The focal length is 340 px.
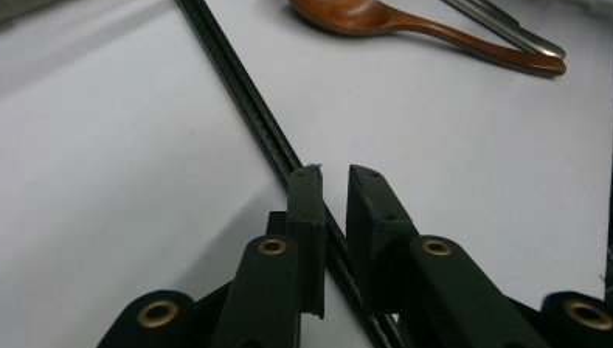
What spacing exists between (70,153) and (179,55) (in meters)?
0.065

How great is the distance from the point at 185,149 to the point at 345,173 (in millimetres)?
65

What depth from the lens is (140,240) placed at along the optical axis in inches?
4.34

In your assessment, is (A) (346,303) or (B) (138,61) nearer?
(A) (346,303)

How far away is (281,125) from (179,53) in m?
0.061

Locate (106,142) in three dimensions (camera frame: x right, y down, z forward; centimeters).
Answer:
(-7.5, -1.2, 12.6)

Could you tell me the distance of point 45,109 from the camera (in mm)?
127

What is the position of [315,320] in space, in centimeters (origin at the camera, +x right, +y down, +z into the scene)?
(0.3, 4.7, 10.9)

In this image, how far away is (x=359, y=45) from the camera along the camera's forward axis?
0.187 metres

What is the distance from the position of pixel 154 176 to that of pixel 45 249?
3.9 cm

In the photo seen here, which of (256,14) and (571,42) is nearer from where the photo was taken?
(256,14)

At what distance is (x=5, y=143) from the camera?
4.62 inches

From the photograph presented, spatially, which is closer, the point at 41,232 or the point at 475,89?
the point at 41,232

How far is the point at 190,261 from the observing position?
11.0cm

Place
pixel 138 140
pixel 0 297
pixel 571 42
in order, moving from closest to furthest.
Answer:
pixel 0 297 < pixel 138 140 < pixel 571 42

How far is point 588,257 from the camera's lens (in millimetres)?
145

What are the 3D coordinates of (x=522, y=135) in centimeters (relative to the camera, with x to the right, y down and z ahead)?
(11.4, -2.0, 17.7)

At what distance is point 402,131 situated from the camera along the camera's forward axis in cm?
16.1

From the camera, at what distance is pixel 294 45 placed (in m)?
0.176

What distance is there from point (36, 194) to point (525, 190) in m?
0.198

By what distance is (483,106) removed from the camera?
0.599 ft

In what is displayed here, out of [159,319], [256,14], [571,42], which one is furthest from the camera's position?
[571,42]

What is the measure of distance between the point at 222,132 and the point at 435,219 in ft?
0.310
